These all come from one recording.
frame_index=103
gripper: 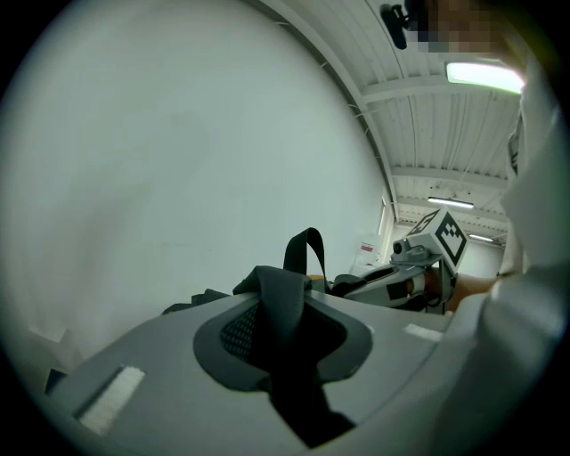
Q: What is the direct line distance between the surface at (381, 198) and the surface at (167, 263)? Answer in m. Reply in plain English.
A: As the crow flies, the surface at (381, 198) to the surface at (167, 263) is 3.482 m.
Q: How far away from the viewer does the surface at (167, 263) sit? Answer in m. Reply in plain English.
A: The camera sees the surface at (167, 263) at a depth of 0.432 m.
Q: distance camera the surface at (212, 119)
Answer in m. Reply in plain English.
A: The estimated depth of the surface at (212, 119) from the camera is 0.459 m.
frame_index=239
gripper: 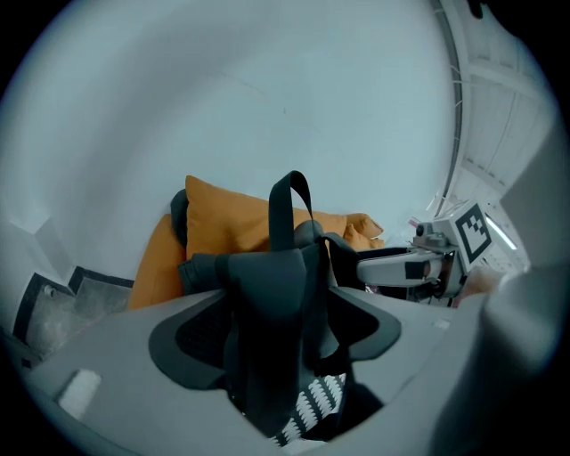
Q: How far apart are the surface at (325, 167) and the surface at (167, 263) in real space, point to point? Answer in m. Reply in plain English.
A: The actual distance between the surface at (325, 167) and the surface at (167, 263) is close to 0.552 m.
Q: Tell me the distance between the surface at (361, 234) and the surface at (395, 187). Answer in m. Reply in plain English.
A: The direct distance between the surface at (361, 234) and the surface at (395, 187) works out to 0.558 m.
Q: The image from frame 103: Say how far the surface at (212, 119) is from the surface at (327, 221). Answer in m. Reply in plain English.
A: The actual distance between the surface at (212, 119) and the surface at (327, 221) is close to 1.052 m.
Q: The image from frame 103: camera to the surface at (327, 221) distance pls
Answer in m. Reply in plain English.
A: The estimated depth of the surface at (327, 221) from the camera is 1.130 m.
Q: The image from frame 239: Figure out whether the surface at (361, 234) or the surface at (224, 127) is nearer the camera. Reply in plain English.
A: Between the surface at (361, 234) and the surface at (224, 127), the nearer to the camera turns out to be the surface at (224, 127).
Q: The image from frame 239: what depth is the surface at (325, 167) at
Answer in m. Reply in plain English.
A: The camera's distance to the surface at (325, 167) comes out to 0.469 m.
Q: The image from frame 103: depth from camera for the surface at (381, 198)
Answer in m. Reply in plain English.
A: The camera's distance to the surface at (381, 198) comes out to 2.580 m.
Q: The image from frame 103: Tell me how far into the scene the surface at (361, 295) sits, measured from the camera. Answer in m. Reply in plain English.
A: Relative to the camera, the surface at (361, 295) sits at a depth of 0.123 m.
